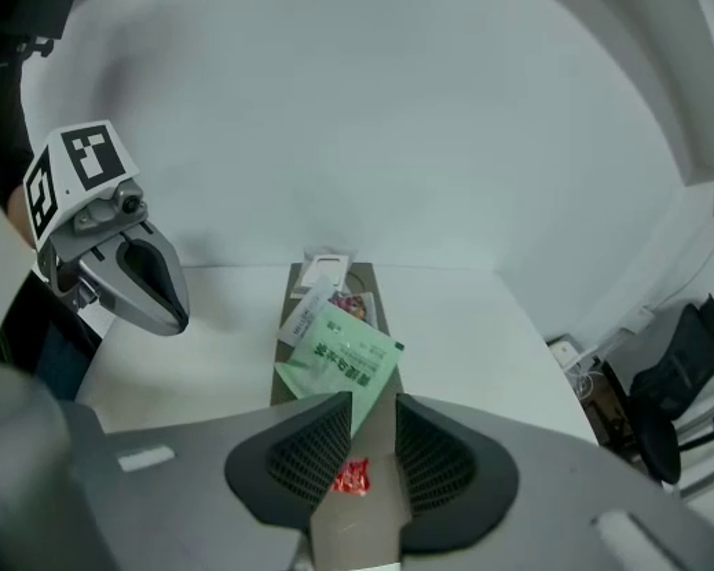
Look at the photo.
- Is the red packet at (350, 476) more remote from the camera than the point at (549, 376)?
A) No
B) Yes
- A
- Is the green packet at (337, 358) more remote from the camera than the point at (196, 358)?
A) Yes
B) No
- B
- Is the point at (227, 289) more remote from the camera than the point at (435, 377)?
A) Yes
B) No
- A
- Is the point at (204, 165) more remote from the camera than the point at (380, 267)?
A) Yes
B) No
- B
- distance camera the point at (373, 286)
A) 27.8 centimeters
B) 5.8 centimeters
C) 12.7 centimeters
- A
